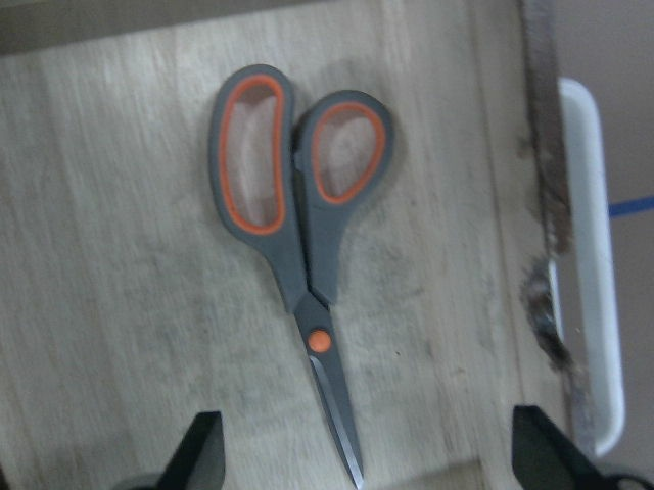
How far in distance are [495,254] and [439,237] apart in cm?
3.4

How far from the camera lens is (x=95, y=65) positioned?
18.8 cm

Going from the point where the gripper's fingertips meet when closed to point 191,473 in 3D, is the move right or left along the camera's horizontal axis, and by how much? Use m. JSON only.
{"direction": "left", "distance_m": 0.045}

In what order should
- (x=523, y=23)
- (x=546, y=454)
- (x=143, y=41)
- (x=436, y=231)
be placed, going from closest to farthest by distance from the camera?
1. (x=546, y=454)
2. (x=523, y=23)
3. (x=143, y=41)
4. (x=436, y=231)

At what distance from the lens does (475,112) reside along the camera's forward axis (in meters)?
0.183

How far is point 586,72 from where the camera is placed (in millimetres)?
319

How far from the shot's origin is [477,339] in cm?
21.9

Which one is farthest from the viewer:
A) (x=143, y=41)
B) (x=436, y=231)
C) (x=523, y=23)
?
(x=436, y=231)

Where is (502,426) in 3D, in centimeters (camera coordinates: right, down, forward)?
(8.3, 8.6, 22.7)

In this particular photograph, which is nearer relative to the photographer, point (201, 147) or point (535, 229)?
point (535, 229)

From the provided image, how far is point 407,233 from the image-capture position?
0.219 metres

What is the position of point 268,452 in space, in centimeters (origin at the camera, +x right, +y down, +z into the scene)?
(-2.8, 9.8, 22.5)

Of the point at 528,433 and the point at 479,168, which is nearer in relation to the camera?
the point at 528,433

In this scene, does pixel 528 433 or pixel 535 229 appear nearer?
pixel 528 433

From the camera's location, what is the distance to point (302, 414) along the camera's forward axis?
0.224 metres

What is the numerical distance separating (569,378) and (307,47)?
0.164 metres

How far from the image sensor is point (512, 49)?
0.151 meters

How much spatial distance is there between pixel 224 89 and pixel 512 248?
0.427ft

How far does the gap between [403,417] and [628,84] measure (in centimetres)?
27.2

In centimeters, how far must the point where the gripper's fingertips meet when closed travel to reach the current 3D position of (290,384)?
6.8

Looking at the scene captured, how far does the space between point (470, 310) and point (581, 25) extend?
22.6cm

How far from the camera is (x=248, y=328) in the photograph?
8.43 inches

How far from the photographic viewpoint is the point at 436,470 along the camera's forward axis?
239 mm

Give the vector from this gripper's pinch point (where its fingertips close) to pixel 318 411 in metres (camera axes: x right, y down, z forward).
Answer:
(-0.017, 0.021, 0.065)

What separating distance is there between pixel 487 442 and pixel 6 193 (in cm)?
24.6

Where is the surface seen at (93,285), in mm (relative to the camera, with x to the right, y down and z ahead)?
(-100, 16, 201)

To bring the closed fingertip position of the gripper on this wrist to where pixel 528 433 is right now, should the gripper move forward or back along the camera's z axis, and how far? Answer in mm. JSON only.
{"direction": "back", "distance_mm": 27}
